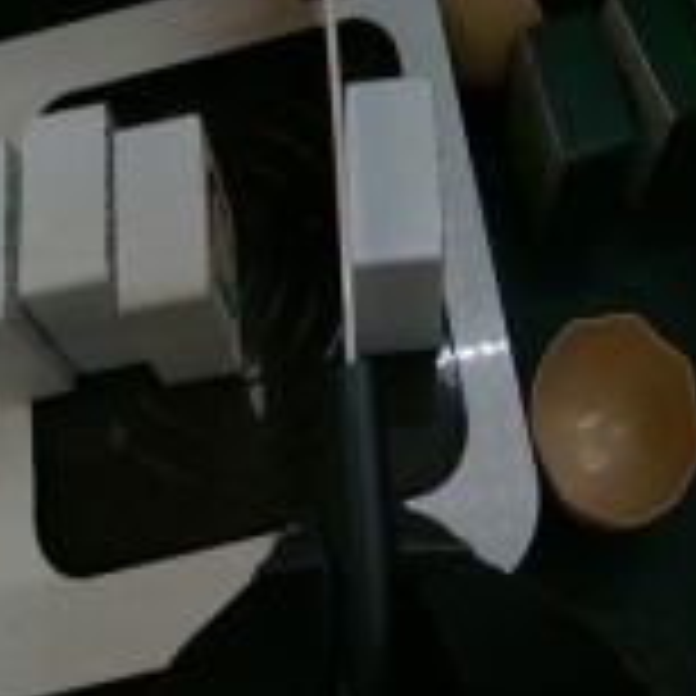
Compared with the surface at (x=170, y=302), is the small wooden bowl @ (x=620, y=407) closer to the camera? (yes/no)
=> No
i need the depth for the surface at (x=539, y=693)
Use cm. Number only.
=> 7.4
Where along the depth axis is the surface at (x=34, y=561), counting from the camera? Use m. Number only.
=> 0.182
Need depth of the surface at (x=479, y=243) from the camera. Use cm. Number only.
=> 20.8
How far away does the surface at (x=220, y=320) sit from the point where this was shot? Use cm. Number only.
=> 17.6
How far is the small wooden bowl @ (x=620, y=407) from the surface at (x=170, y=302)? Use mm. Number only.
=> 124
